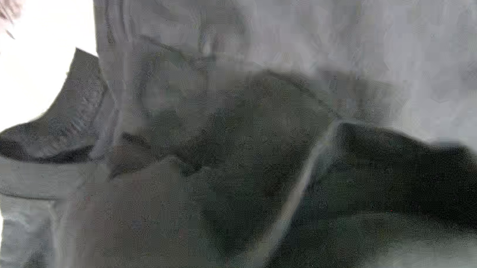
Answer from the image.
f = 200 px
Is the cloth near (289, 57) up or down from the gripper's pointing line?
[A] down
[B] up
[B] up
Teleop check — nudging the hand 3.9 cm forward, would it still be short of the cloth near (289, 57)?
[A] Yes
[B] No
[A] Yes
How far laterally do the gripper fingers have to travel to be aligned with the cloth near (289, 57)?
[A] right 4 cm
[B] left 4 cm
[A] right 4 cm
